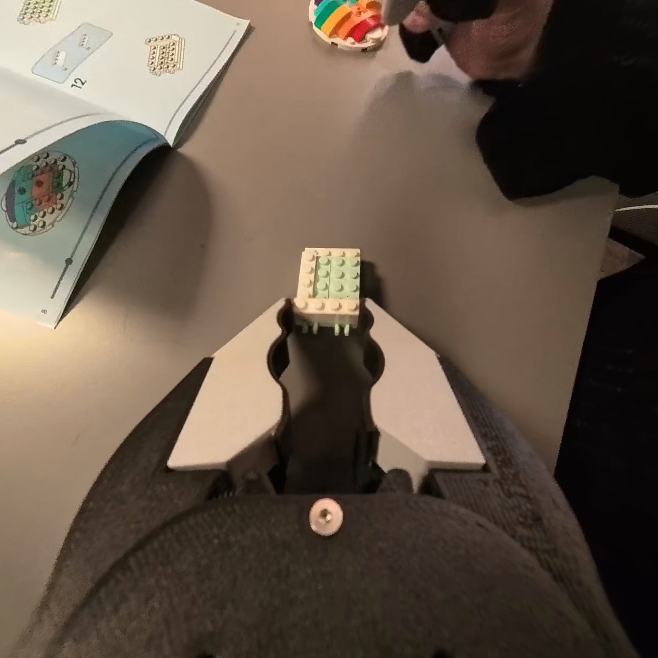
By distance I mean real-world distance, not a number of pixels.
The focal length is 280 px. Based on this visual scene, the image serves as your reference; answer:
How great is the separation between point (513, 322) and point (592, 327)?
69mm

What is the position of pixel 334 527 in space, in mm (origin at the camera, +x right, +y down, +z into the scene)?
(1, 37, 52)

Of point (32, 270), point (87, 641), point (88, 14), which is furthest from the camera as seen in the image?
point (88, 14)

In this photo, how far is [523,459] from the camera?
64 mm

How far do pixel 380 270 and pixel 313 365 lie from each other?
72 millimetres

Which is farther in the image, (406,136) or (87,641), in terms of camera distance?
(406,136)

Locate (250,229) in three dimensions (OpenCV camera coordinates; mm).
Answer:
(-47, -59, 164)

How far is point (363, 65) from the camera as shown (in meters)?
0.213

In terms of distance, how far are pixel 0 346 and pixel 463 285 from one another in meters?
0.246

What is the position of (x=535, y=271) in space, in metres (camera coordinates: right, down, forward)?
(0.141, -0.039, 0.188)

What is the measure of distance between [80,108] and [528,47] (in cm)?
26.1

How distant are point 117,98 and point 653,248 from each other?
1.802 feet

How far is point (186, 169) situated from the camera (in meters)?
0.167

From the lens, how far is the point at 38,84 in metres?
0.133

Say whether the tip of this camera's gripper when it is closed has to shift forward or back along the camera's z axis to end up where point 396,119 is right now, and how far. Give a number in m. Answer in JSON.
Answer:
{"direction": "forward", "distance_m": 0.052}

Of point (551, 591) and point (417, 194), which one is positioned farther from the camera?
point (417, 194)

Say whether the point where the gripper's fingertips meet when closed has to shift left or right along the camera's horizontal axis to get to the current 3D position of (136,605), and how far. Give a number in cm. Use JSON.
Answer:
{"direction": "left", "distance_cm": 2.8}

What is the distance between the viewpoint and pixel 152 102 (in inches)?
6.68

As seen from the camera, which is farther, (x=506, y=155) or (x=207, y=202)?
(x=506, y=155)

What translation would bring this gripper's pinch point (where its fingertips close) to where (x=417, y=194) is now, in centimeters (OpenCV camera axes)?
(6.0, -7.7, 3.7)

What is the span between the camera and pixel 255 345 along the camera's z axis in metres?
0.099

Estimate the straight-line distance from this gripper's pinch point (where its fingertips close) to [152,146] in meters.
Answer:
0.131

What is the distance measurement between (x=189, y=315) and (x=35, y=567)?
11.7 cm

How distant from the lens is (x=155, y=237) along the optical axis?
0.502 ft

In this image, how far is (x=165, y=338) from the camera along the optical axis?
0.141 m

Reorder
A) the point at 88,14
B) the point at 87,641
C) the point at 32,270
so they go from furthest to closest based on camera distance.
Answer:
1. the point at 88,14
2. the point at 32,270
3. the point at 87,641

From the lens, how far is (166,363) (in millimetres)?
138
